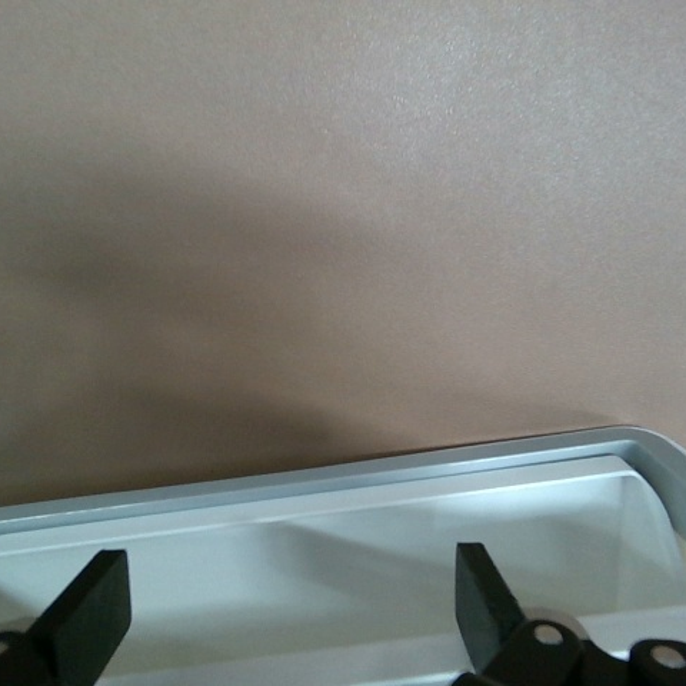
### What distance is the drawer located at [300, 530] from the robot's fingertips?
It measures 0.9 in.

